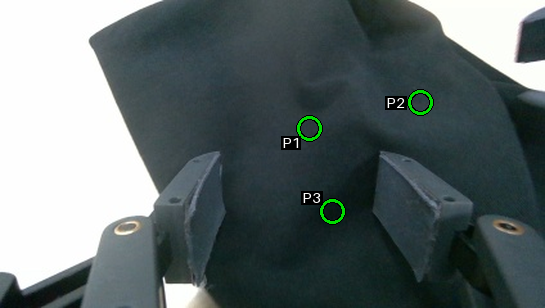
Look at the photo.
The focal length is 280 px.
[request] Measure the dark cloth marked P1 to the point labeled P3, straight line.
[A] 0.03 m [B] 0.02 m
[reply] [A] 0.03 m
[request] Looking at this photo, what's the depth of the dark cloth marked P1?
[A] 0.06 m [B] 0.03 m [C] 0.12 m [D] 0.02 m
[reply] [C] 0.12 m
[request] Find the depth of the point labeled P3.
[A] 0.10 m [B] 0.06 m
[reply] [A] 0.10 m
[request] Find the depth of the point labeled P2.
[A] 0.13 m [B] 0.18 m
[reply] [A] 0.13 m
